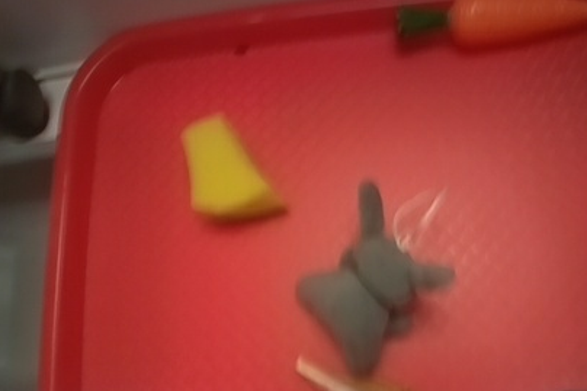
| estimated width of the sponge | 4 cm. |
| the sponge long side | 6 cm. |
